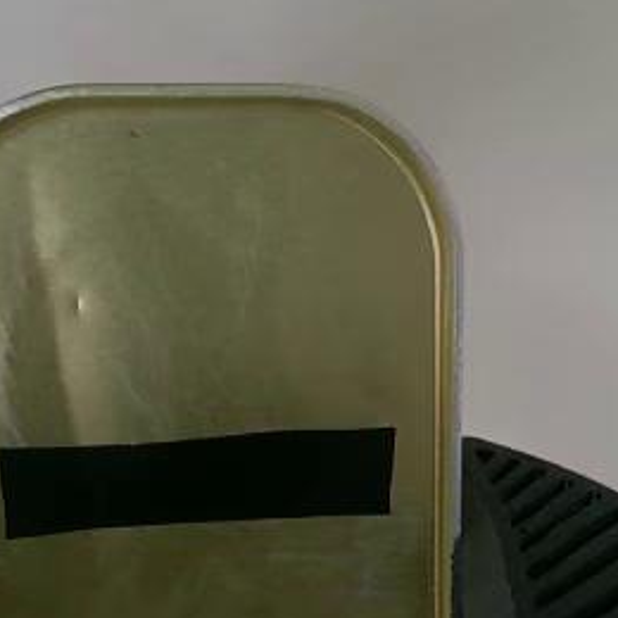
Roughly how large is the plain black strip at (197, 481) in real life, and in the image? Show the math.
Physical size ≈ 4.0 cm
Edges: (3, 494), (389, 469)
Apparent size = √((389 − 3)² + (494 − 469)²) = 387 px
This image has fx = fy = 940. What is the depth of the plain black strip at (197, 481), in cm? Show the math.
Distance = focal length × physical size ÷ apparent size = 940 × 4.0 ÷ 387 = 9.7 cm
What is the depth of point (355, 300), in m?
0.10
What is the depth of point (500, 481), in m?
0.11
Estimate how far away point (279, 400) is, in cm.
9.8
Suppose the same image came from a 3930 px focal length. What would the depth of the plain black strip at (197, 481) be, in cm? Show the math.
Distance = focal length × physical size ÷ apparent size = 3930 × 4.0 ÷ 387 = 40.6 cm
